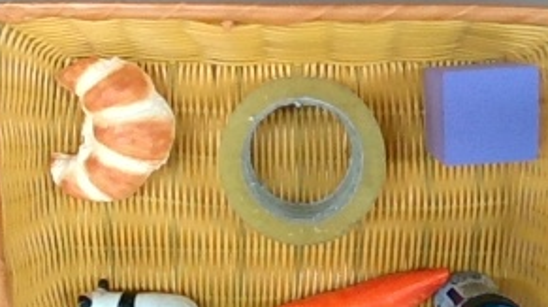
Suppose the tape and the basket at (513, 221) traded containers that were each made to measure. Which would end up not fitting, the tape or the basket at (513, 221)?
The basket.
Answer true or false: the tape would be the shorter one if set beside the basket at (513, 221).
True.
